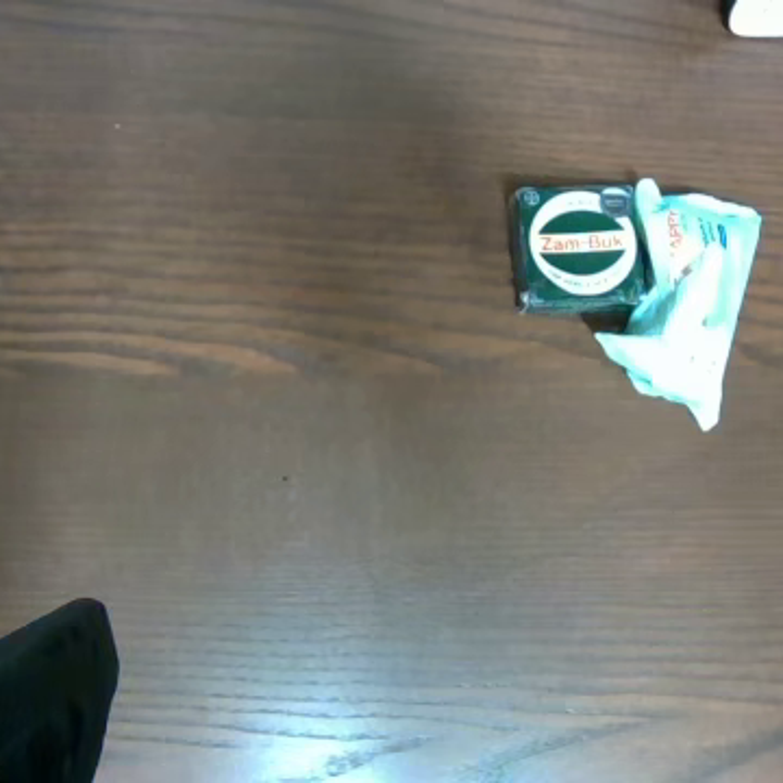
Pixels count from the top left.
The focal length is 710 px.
Q1. is the dark green Zam-Buk tin at 581,262 left of the jaws
A1. No

Q2. Camera distance of the dark green Zam-Buk tin at 581,262, in centimetres?
A2. Approx. 36.1cm

